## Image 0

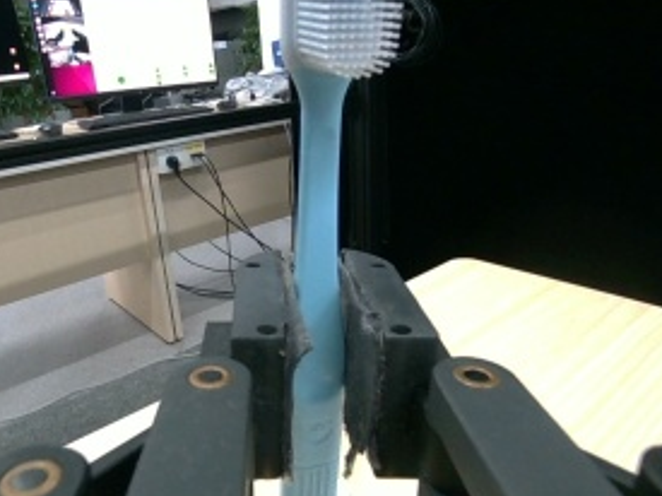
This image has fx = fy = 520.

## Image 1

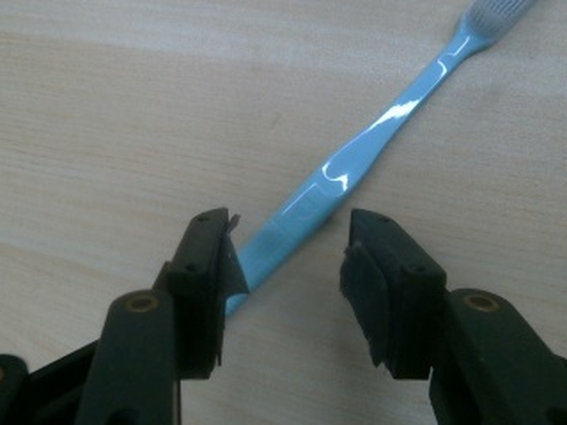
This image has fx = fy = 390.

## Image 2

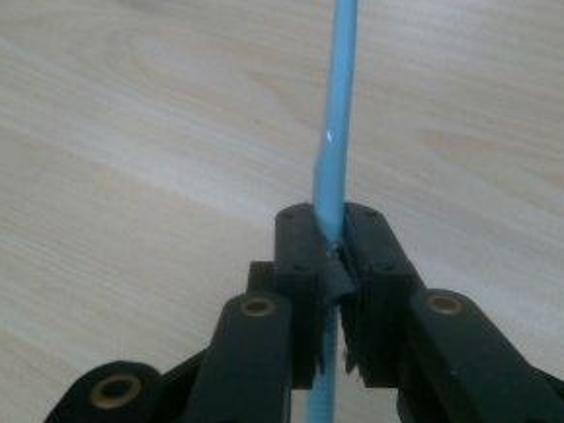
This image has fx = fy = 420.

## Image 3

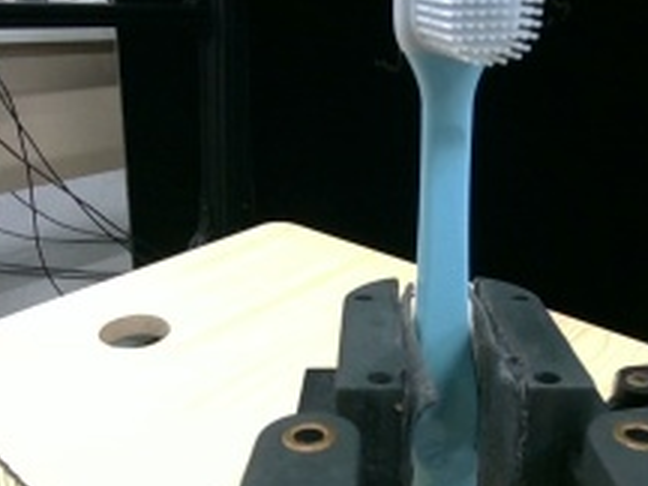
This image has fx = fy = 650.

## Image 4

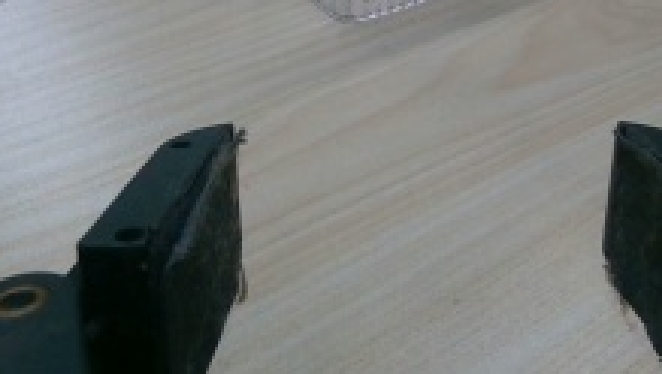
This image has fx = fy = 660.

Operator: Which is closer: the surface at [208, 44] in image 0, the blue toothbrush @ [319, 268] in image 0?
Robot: When the surface at [208, 44] in image 0 and the blue toothbrush @ [319, 268] in image 0 are compared by distance to the camera, the closer is the blue toothbrush @ [319, 268] in image 0.
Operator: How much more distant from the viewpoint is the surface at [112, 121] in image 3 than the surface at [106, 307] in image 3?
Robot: The depth of the surface at [112, 121] in image 3 minus the depth of the surface at [106, 307] in image 3 comes out to 127.8 centimetres.
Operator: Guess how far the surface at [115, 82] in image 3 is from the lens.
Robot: The picture puts the surface at [115, 82] in image 3 at a depth of 176.1 centimetres.
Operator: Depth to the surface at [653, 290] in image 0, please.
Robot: The distance between the lens and the surface at [653, 290] in image 0 is 112.6 centimetres.
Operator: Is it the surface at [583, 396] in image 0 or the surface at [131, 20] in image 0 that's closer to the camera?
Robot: Of the surface at [583, 396] in image 0 and the surface at [131, 20] in image 0, the shallower in depth is the surface at [583, 396] in image 0.
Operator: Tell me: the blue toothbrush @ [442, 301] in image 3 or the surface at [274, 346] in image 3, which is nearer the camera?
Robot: Between the blue toothbrush @ [442, 301] in image 3 and the surface at [274, 346] in image 3, the one more in the foreground is the blue toothbrush @ [442, 301] in image 3.
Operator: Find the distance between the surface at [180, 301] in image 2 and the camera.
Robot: Looking through the camera, the surface at [180, 301] in image 2 is about 17.0 centimetres away.
